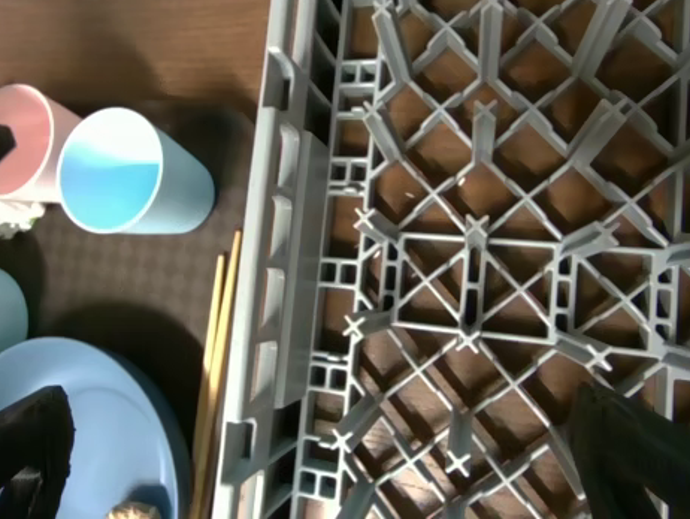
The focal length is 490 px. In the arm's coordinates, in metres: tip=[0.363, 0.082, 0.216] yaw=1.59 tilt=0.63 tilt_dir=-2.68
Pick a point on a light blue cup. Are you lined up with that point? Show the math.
Light blue cup: pixel (136, 187)
Going straight down, the gripper lands at: (426, 348)
Offset right in the picture ~ -0.198 m
Offset up in the picture ~ 0.109 m
Picture right, in the arm's axes = (cos(yaw), sin(yaw)) = (cos(1.59), sin(1.59)) = (-0.019, 1.000)
Picture up, in the arm's axes = (-sin(yaw), cos(yaw)) = (-1.000, -0.019)
Move = offset right * picture right + offset up * picture up = -0.198 * (-0.019, 1.000) + 0.109 * (-1.000, -0.019) = (-0.105, -0.200) m
Goal = tip + move = (0.363, 0.082) + (-0.105, -0.200) = (0.258, -0.118) m
Length of the move = sqrt((-0.105)**2 + (-0.200)**2) = 0.226 m
Lined up (within 0.02 m)? 0.226 >= 0.02, so no
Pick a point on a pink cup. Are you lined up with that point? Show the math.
Pink cup: pixel (20, 108)
Going straight down, the gripper lands at: (426, 348)
Offset right in the picture ~ -0.256 m
Offset up in the picture ~ 0.155 m
Picture right, in the arm's axes = (cos(yaw), sin(yaw)) = (cos(1.59), sin(1.59)) = (-0.019, 1.000)
Picture up, in the arm's axes = (-sin(yaw), cos(yaw)) = (-1.000, -0.019)
Move = offset right * picture right + offset up * picture up = -0.256 * (-0.019, 1.000) + 0.155 * (-1.000, -0.019) = (-0.150, -0.259) m
Goal = tip + move = (0.363, 0.082) + (-0.150, -0.259) = (0.213, -0.177) m
Length of the move = sqrt((-0.150)**2 + (-0.259)**2) = 0.299 m
Lined up (within 0.02 m)? 0.299 >= 0.02, so no
